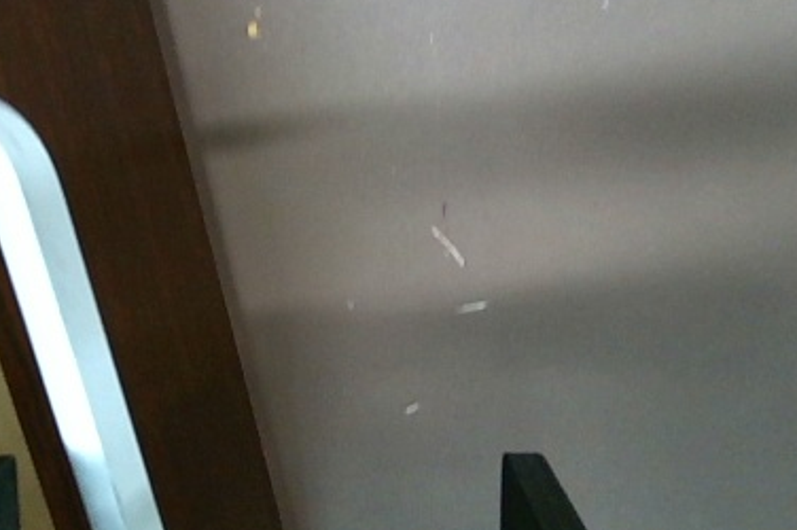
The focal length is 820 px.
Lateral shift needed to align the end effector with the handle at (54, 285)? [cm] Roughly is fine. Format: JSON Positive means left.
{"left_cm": 3}

